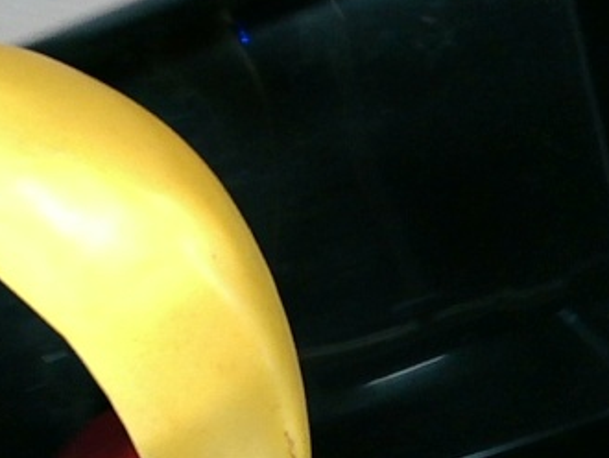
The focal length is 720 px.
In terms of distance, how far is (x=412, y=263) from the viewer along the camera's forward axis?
287 millimetres

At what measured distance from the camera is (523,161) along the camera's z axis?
0.904 ft

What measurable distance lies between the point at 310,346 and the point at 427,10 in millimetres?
139

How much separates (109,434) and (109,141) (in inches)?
6.87

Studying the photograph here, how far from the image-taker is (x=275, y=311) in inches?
5.10

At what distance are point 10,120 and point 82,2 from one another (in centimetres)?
14.5

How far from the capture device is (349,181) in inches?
10.75

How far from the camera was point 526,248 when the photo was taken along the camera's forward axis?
11.33 inches

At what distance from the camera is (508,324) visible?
0.299 m

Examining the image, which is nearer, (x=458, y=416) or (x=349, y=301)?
(x=349, y=301)

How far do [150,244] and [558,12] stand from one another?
0.651ft

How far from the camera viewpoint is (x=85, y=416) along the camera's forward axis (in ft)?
0.981

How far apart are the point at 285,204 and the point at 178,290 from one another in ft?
0.513

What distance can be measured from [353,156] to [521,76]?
0.068 meters

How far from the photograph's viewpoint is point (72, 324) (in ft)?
0.396

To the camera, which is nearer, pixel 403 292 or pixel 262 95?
pixel 262 95

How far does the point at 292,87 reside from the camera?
0.851ft

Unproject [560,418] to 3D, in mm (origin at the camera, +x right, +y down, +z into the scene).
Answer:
(112, 83, 316)

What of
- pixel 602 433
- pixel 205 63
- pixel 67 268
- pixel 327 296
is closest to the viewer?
pixel 67 268

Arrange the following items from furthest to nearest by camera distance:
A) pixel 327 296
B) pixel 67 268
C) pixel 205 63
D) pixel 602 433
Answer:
pixel 602 433, pixel 327 296, pixel 205 63, pixel 67 268

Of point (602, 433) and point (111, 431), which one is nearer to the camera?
point (111, 431)

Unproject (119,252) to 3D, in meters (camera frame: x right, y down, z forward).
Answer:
(-0.030, 0.004, 0.117)

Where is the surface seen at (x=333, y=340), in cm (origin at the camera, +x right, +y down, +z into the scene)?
(1.2, 4.6, 29.6)
